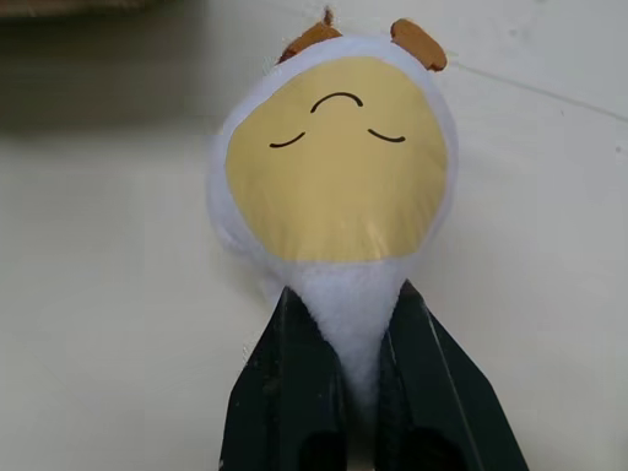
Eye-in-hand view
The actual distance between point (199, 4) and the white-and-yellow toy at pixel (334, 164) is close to 19.6 cm.
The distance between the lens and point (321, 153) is 8.9 cm.
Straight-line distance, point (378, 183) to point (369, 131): 1.3 cm.
